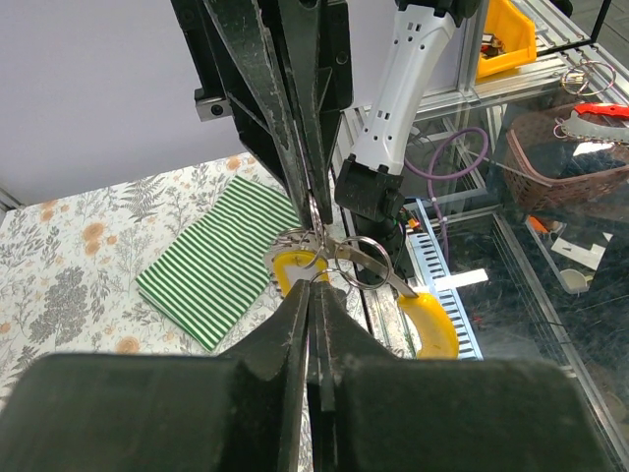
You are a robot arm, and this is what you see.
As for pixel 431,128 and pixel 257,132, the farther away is pixel 431,128.
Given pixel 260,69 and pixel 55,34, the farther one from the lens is pixel 55,34.
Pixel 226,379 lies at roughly 32 mm from the camera.
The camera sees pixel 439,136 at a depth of 726 mm.
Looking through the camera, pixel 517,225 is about 586 mm away.
